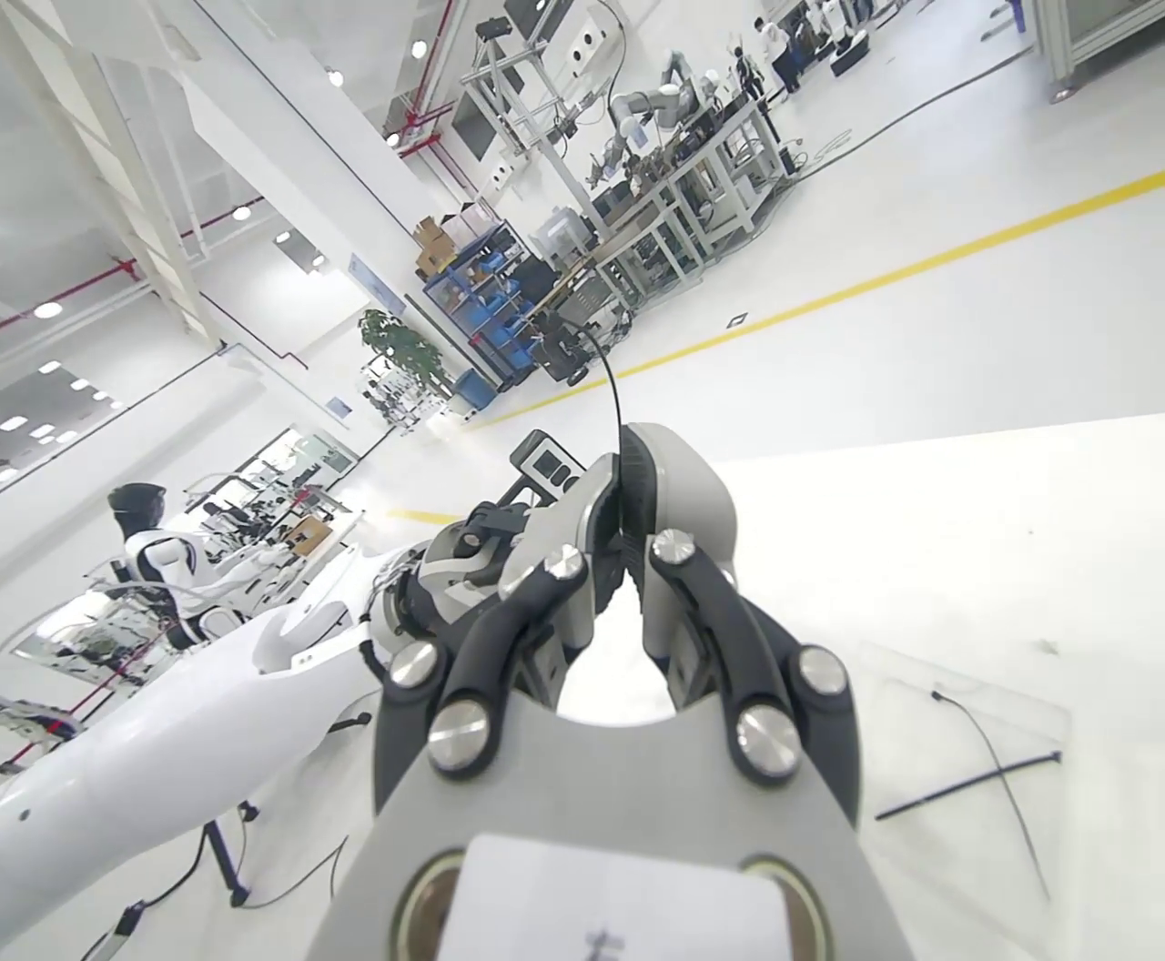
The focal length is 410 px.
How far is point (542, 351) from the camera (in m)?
4.057
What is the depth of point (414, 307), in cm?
470.2
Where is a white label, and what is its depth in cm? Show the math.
Position in the image: (528, 899)
Opposite edges: (454, 897), (782, 897)
Apparent size = 782 - 454 = 328 px
True size ≈ 3.8 cm
Distance = focal length · true size / apparent size = 410 · 3.8 / 328 = 4.8 cm
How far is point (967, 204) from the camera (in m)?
1.847
